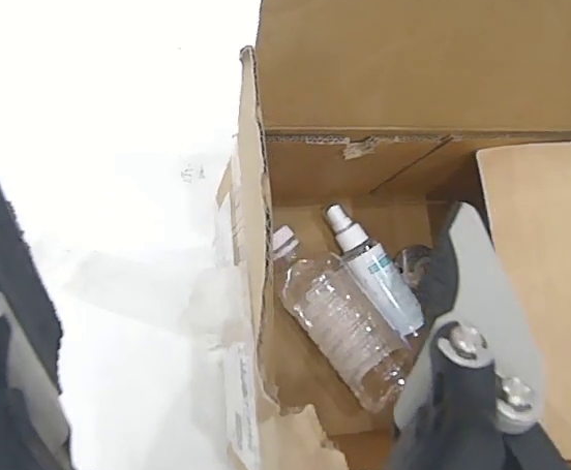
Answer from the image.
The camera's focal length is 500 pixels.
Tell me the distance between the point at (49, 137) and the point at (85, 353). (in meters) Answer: 0.206
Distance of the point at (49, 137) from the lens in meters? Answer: 0.446
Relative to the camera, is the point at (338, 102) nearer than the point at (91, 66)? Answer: Yes.
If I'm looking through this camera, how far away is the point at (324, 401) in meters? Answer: 0.466
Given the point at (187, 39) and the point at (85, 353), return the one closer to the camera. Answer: point at (85, 353)
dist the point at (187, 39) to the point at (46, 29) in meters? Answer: 0.146
